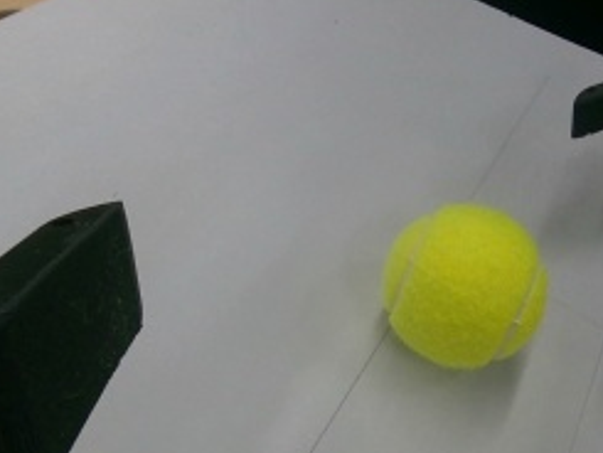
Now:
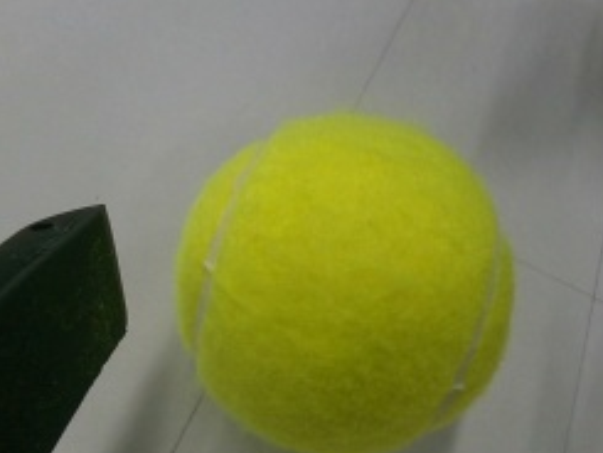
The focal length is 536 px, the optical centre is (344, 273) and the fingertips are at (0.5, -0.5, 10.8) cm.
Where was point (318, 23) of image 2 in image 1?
[442, 162]
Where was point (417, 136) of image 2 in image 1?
[503, 214]
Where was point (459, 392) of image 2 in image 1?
[517, 325]
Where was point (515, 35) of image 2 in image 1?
[564, 176]
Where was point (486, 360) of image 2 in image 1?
[532, 313]
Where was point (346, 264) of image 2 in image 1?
[471, 258]
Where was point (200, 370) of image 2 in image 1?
[396, 310]
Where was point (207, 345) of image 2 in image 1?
[406, 293]
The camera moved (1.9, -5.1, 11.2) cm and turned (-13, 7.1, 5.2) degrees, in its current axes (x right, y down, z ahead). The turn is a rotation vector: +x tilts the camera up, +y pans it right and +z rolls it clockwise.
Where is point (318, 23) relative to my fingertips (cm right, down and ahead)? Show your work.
Match in image 1: (442, 162)
Lens distortion: small
Without the rotation = (442, 162) rotated by (13, -7.1, -5.2) degrees = (362, 23)
Shift in x = 362 - 318 = 44 px
Pixels from centre = 362 - 344 = 18 px
Depth = (focal length * move right - pixels from centre * move ahead) / shift = (536 * 1.9 - 18 * 11.2) / 44 = (1018.4 - 201.6) / 44 = 816.8 / 44 = 18.6 cm
Right of the camera = (x - centre x) * depth / focal length = (318 - 344) * 18.6 / 536 = -0.9 cm
Down from the camera = (y - centre y) * depth / focal length = (23 - 273) * 18.6 / 536 = -8.7 cm
From the fingertips = (right, down, depth) - fingertips = (-0.9, -8.7, 18.6) - (0.5, -0.5, 10.8) = (-1.4, -8.2, 7.8) cm
Between the fingers? no
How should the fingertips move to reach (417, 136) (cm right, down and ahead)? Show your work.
Match in image 1: (503, 214)
Lens distortion: small
Without the rotation = (503, 214) rotated by (13, -7.1, -5.2) degrees = (428, 77)
Shift in y = 77 - 136 = -59 px
Pixels from centre = 77 - 273 = -196 px
Depth = (focal length * move down - pixels from centre * move ahead) / shift = (536 * (-5.1) - (-196) * 11.2) / (-59) = (-2733.6 - (-2195.2)) / (-59) = -538.4 / (-59) = 9.1 cm
Right of the camera = (x - centre x) * depth / focal length = (417 - 344) * 9.1 / 536 = 1.2 cm
Down from the camera = (y - centre y) * depth / focal length = (136 - 273) * 9.1 / 536 = -2.3 cm
From the fingertips = (right, down, depth) - fingertips = (1.2, -2.3, 9.1) - (0.5, -0.5, 10.8) = (0.7, -1.8, -1.7) cm
Between the fingers? no
